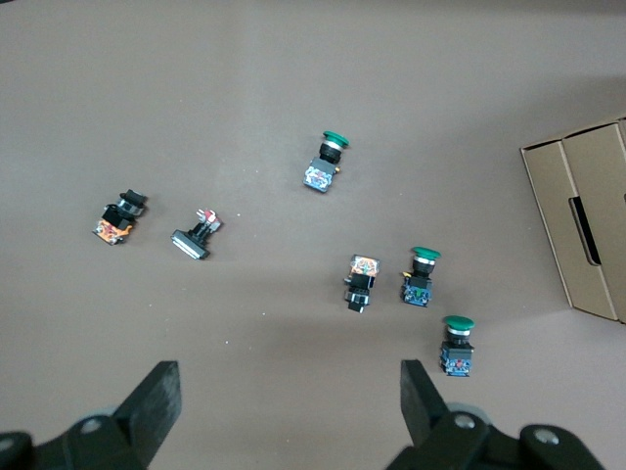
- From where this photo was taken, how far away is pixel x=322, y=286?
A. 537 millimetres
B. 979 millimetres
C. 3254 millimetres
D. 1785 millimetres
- A. 537 millimetres
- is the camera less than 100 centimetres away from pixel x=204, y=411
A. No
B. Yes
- B. Yes
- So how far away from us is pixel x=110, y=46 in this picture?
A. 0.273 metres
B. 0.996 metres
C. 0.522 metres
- C. 0.522 metres
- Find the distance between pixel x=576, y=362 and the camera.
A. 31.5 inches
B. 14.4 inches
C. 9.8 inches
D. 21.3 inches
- D. 21.3 inches
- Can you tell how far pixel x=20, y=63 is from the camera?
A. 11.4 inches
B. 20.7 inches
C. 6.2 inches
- B. 20.7 inches
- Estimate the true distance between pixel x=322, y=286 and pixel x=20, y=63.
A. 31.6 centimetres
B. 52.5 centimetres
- B. 52.5 centimetres
